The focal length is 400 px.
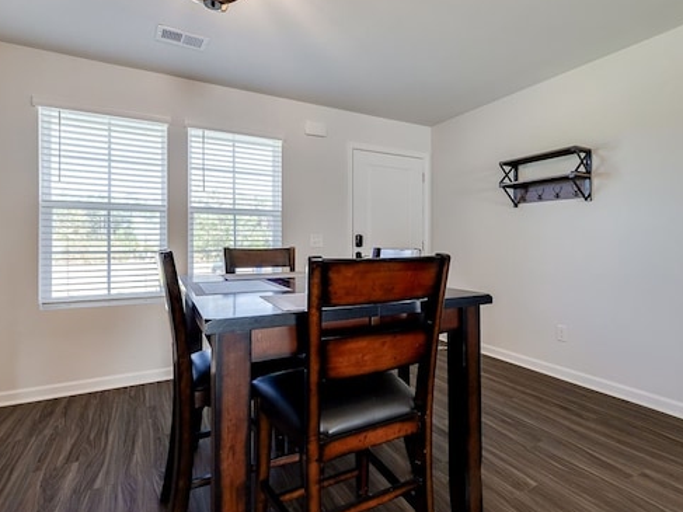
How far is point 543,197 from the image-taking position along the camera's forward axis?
312 cm

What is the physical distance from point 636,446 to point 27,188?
406 centimetres

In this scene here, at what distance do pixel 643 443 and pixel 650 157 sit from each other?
1759 millimetres

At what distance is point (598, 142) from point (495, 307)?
1.64 m

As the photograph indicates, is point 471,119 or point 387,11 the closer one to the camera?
point 387,11

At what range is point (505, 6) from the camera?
213cm

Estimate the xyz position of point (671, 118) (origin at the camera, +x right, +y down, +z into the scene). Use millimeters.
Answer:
(2094, -873, 2303)

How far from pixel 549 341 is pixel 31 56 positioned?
4315mm

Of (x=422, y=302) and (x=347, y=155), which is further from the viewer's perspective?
(x=347, y=155)

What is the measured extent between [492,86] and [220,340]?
319 centimetres

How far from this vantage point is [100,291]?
124 inches

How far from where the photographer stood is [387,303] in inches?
47.6

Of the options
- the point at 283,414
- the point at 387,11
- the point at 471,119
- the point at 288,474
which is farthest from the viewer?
the point at 471,119

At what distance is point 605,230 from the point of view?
2691 mm

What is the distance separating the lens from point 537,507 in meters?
1.58

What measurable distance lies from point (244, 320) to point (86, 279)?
2.59m

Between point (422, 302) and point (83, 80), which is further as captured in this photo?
point (83, 80)

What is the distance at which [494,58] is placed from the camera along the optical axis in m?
2.76

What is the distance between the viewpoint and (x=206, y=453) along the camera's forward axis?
2163mm

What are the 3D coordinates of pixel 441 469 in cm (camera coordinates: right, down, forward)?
(48, 102, 189)

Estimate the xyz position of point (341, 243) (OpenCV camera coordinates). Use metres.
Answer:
(0.02, -0.13, 4.02)

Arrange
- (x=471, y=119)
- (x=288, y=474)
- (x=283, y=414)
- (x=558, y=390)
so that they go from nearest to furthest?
(x=283, y=414) → (x=288, y=474) → (x=558, y=390) → (x=471, y=119)

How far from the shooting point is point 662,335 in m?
2.38
